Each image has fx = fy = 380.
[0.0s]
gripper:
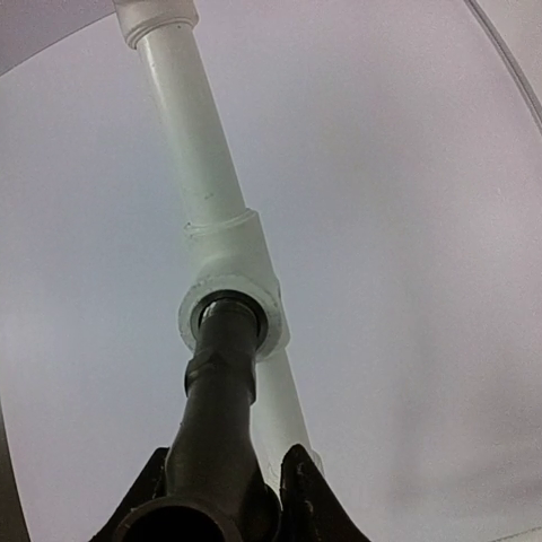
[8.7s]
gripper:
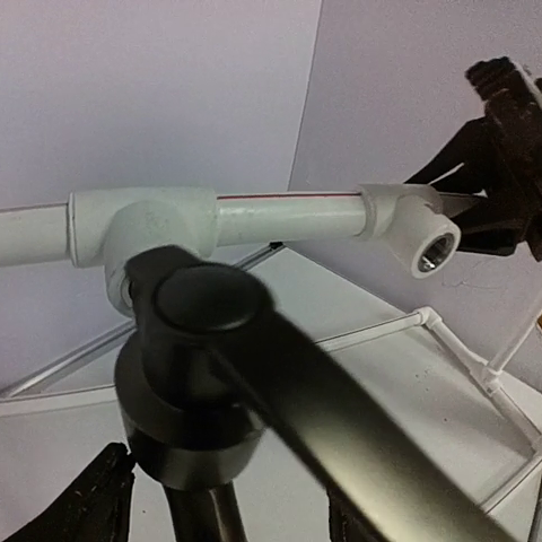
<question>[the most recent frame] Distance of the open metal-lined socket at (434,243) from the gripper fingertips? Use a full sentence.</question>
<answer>The open metal-lined socket at (434,243) sits 16.2 cm from the gripper's fingertips.</answer>
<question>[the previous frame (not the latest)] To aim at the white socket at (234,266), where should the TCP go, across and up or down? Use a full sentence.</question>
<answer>For a straight-on approach to the white socket at (234,266), shift the end effector 0.0 cm left and 2.7 cm up.</answer>
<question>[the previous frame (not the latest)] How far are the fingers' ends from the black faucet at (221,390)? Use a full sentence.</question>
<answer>From the fingertips, the distance to the black faucet at (221,390) comes to 2.3 cm.</answer>
